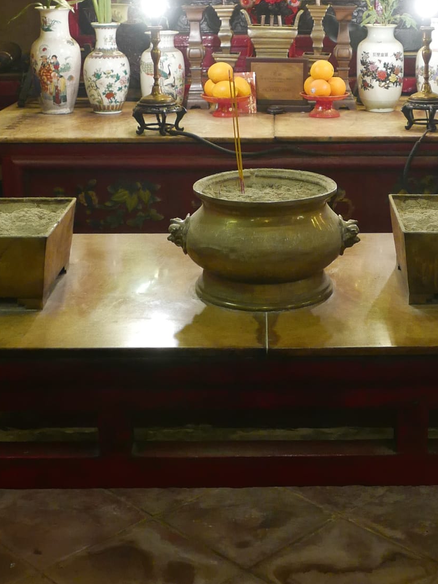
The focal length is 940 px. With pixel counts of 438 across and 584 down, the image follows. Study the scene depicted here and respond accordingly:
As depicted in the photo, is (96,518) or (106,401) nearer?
(106,401)

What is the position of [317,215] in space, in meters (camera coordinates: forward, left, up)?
(1.89, -0.20, 0.15)

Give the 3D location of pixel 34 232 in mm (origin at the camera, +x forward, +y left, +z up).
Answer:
(1987, 379, 128)

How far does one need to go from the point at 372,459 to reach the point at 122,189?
6.12ft

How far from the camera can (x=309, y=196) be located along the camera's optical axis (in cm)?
184

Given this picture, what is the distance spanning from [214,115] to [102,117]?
446 mm

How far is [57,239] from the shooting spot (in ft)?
6.75

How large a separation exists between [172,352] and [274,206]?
1.09 feet

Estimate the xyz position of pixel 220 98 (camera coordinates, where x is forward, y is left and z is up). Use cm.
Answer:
(376, -1, 78)

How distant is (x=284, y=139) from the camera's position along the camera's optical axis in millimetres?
3332

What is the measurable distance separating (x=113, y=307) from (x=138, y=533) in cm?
104

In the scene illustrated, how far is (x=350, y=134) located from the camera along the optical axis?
3358mm

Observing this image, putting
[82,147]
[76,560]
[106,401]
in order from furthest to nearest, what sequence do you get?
[82,147] → [76,560] → [106,401]

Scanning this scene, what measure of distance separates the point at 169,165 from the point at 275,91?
69cm

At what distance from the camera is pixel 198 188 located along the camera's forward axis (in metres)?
1.96

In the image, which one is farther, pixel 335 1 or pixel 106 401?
pixel 335 1

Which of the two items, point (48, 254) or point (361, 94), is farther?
point (361, 94)

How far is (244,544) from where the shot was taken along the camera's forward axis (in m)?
2.72

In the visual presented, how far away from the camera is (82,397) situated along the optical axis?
6.00 ft

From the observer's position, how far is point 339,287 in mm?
2050

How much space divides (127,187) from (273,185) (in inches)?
59.5

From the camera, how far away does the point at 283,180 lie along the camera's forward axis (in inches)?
80.3

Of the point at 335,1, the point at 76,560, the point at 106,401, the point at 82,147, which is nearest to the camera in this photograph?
the point at 106,401
